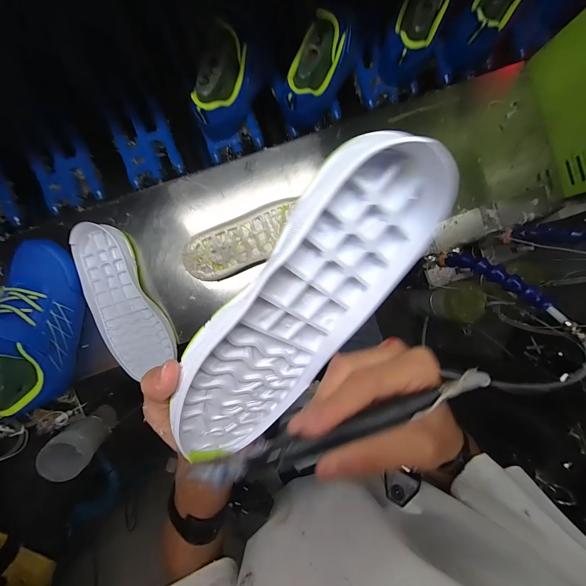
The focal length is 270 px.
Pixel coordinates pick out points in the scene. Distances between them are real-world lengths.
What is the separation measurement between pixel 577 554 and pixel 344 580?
0.182 metres

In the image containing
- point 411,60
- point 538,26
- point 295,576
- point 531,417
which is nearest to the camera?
point 295,576

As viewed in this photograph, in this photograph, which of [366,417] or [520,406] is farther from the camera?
[520,406]

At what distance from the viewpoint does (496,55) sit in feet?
1.526

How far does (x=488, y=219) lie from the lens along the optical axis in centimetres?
43.0

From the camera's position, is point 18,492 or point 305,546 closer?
point 305,546

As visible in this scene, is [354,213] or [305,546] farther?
[305,546]

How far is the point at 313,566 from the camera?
232 millimetres

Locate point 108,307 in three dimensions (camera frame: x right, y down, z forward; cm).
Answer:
(-28.0, 2.2, 40.5)

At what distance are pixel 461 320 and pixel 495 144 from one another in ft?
0.997

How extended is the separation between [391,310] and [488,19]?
32.14 inches

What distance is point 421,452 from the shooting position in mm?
150

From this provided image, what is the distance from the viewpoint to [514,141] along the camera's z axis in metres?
0.435

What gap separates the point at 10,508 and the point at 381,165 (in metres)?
0.844

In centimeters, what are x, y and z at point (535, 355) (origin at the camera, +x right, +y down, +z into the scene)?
(100.1, 25.9, 109.7)

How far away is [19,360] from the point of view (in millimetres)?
335

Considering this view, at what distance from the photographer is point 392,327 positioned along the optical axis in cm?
105.7

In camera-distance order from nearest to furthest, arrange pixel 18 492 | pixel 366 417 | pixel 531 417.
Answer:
pixel 366 417 < pixel 18 492 < pixel 531 417

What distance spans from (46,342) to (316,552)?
40.9 cm

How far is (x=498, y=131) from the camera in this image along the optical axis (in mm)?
439

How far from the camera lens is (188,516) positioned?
0.268 metres

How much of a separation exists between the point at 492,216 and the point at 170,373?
1.680 feet

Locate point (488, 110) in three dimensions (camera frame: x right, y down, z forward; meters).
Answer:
(0.313, -0.293, 0.427)
